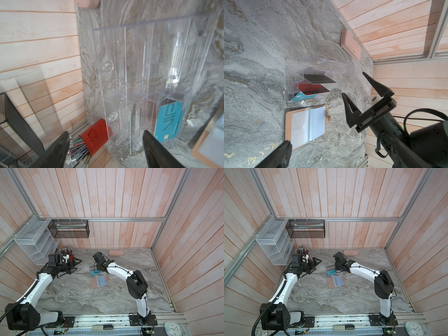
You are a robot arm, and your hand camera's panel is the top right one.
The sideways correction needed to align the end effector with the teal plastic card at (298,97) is 4.7 inches to the left.
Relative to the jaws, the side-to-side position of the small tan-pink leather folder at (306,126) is 4.1 inches to the left.
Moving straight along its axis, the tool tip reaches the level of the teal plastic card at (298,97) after 7.1 inches.
